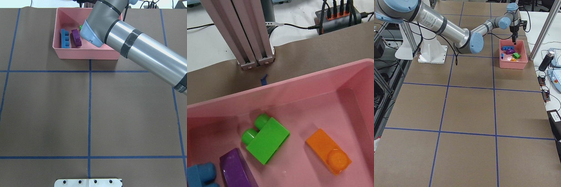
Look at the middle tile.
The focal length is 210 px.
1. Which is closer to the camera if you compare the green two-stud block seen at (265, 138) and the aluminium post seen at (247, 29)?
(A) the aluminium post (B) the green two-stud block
A
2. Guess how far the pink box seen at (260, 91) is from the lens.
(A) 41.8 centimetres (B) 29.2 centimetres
B
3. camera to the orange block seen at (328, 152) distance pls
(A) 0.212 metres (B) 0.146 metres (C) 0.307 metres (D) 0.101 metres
C
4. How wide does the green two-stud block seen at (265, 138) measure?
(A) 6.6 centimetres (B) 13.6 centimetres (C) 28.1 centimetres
A
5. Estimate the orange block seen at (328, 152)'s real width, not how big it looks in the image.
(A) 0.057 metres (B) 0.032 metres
B
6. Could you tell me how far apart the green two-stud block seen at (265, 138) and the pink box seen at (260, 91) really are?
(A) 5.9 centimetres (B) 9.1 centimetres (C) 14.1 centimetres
B
